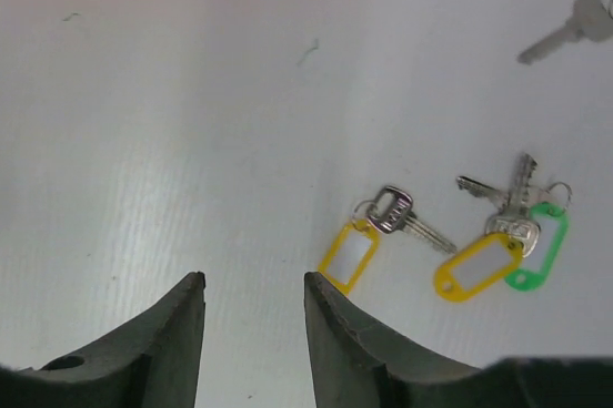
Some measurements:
### Hey, quick one: is the silver key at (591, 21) or the yellow tag at (490, 257) closer to the gripper's fingertips?
yellow tag

### Image-space vertical direction of the silver key relative to the green tag at (530, 276): up or down?
up

### which way should the gripper go, right or left, to give the green tag at (530, 276) more room?
left

